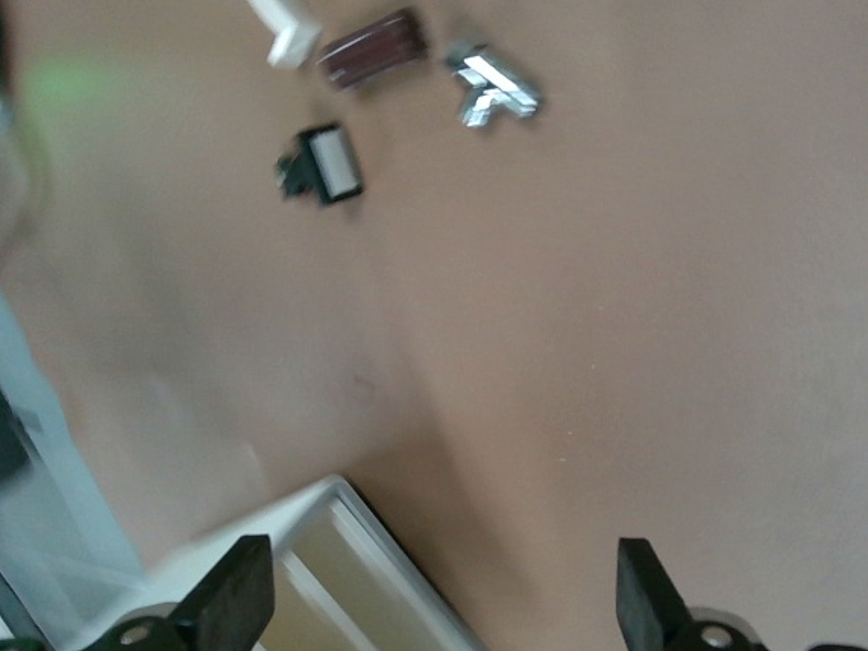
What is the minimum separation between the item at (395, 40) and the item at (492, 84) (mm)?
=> 15
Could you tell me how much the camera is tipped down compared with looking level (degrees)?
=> 52
